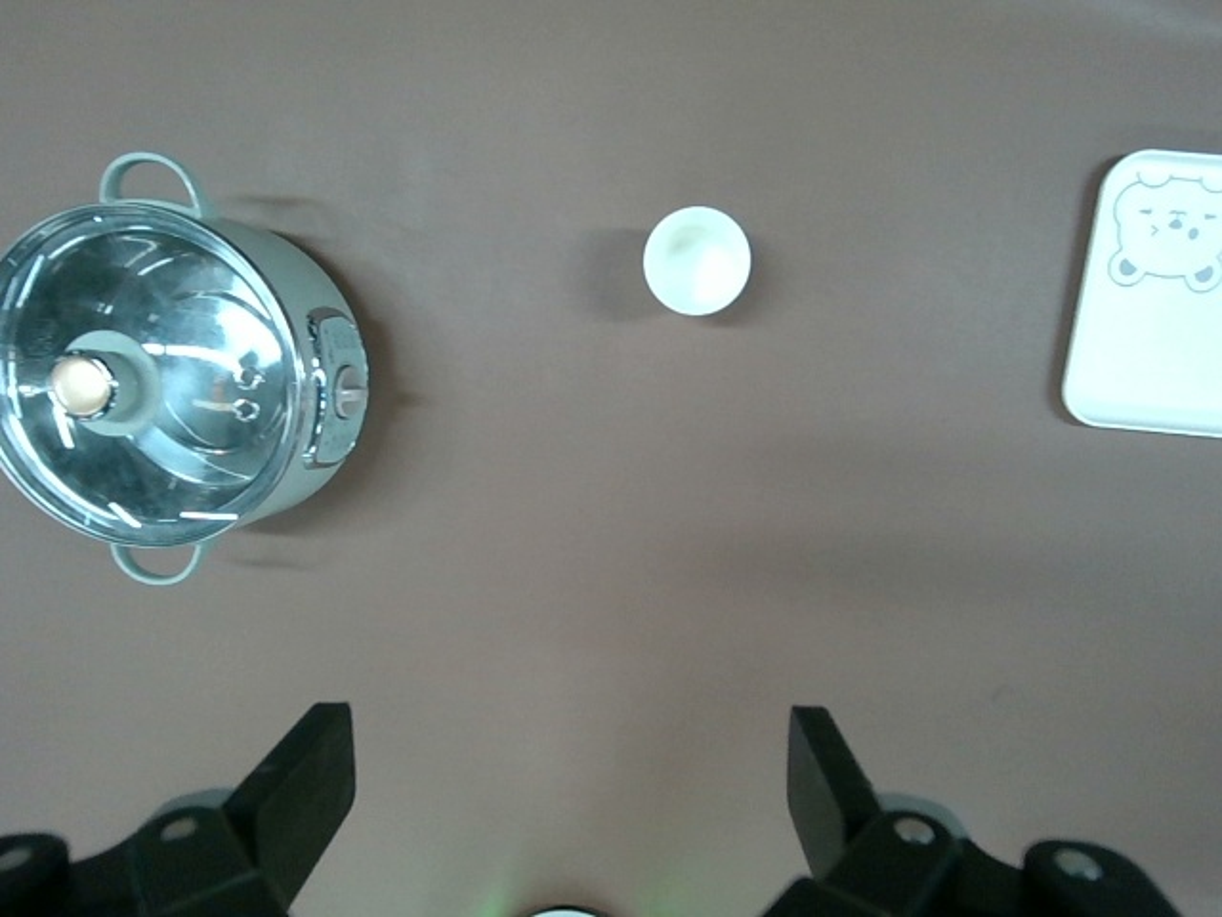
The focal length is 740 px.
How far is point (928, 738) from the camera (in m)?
0.68
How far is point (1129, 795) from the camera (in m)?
0.68
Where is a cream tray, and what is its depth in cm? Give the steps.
Location: (1125, 373)
Edges: (1140, 151), (1140, 430)
Size in the image = 430 - 151 = 279 px
Real size ≈ 22.4 cm
Distance from the camera = focal length · real size / size in the image = 740 · 22.4 / 279 = 59.4 cm
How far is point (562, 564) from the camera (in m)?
0.67
